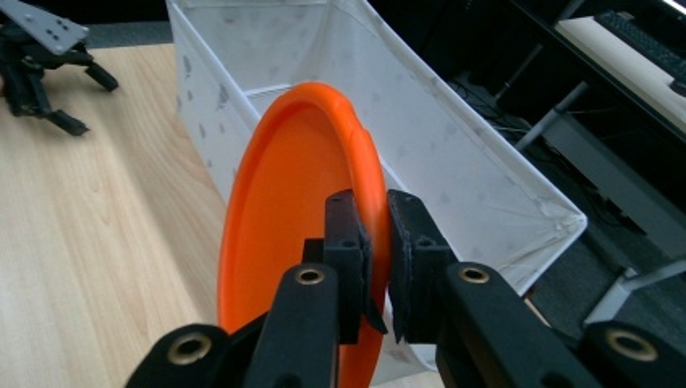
measured depth of the spot at [507, 227] ... 459 mm.
estimated depth of the spot at [471, 123] ... 446 mm.
the spot at [457, 288] depth estimate ... 66 mm.
